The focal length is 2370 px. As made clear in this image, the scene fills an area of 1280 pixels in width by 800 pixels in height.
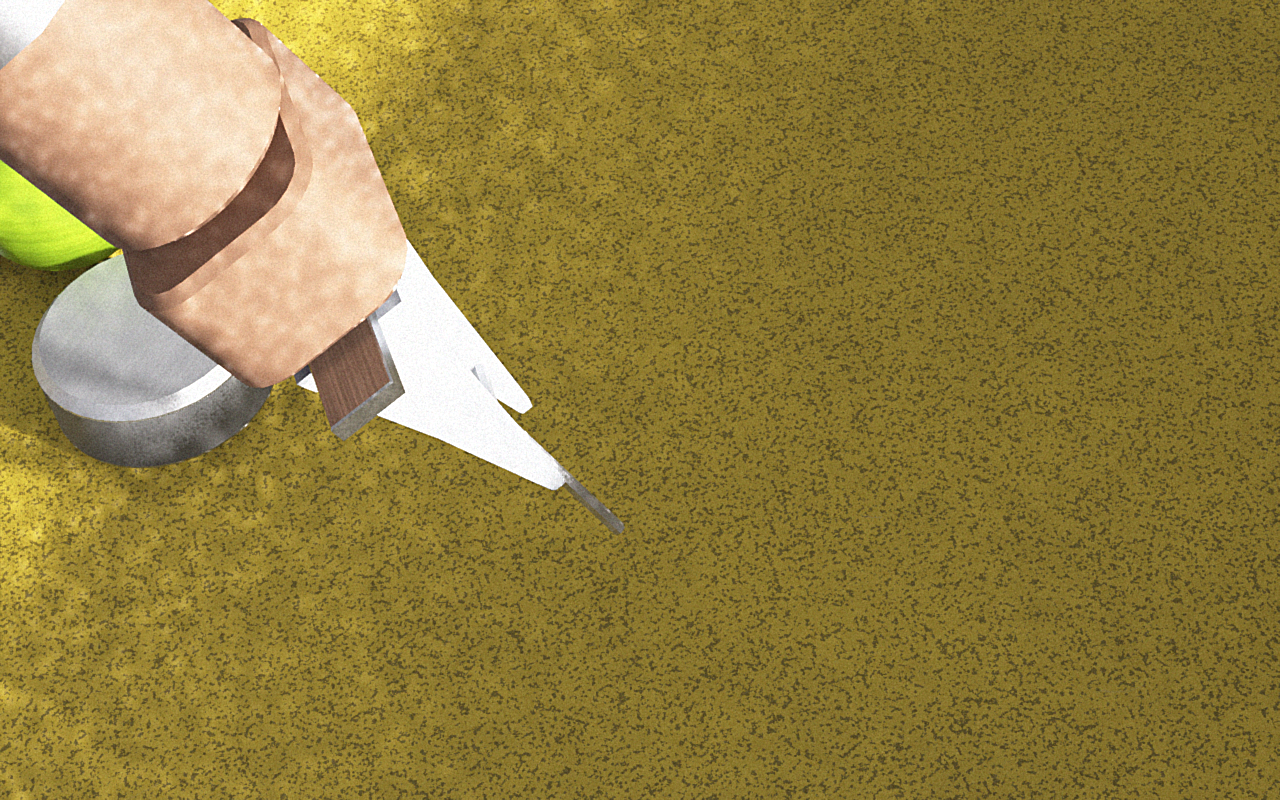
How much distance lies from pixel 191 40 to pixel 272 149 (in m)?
0.04

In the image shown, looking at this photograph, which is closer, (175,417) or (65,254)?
(175,417)

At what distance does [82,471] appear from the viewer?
0.87 meters

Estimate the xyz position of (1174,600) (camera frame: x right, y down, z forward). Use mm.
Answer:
(174, 65, 772)

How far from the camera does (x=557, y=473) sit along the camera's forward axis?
674 mm

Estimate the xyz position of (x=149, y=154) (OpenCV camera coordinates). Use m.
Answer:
(-0.113, -0.057, 0.547)

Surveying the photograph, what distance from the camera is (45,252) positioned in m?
0.90

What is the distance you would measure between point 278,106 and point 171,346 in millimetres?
298

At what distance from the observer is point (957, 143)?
918 mm

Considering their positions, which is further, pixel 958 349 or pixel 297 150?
pixel 958 349

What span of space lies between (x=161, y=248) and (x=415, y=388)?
0.263ft

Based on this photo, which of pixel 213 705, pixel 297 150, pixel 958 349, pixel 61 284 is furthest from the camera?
pixel 61 284

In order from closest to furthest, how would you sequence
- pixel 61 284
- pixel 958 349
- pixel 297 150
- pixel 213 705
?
pixel 297 150
pixel 213 705
pixel 958 349
pixel 61 284

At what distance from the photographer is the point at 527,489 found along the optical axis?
0.83 metres

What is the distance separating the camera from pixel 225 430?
0.86 metres

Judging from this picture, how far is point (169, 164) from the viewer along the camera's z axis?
55.0 cm

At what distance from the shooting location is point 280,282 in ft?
1.86

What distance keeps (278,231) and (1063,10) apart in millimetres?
491

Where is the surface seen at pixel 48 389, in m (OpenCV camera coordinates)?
(-0.212, -0.004, 0.850)

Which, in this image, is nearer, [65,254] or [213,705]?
[213,705]

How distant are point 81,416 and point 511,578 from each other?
16.7cm

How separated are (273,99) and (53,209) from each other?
0.34m

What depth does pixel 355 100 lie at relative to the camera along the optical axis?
977 mm
